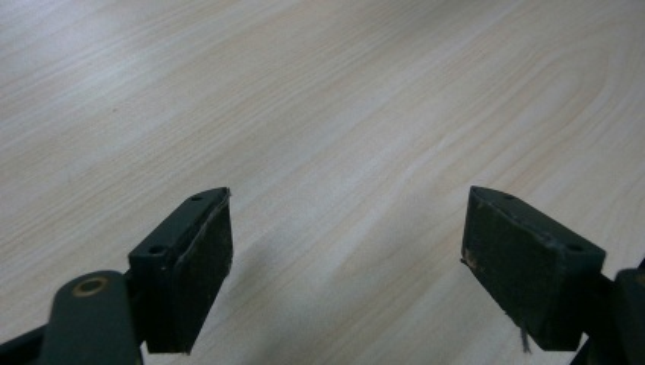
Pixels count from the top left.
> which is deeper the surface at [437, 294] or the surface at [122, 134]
The surface at [122, 134].
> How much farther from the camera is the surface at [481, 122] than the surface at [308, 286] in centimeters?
3.3 cm.
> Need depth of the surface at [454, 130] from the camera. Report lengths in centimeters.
14.4 cm.
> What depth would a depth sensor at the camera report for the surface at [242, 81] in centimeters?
15.4 cm.
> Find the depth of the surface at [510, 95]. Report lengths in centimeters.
15.4 cm.
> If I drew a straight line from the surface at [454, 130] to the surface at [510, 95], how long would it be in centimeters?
3.7 cm.
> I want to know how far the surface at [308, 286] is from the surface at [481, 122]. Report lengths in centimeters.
10.4 cm.
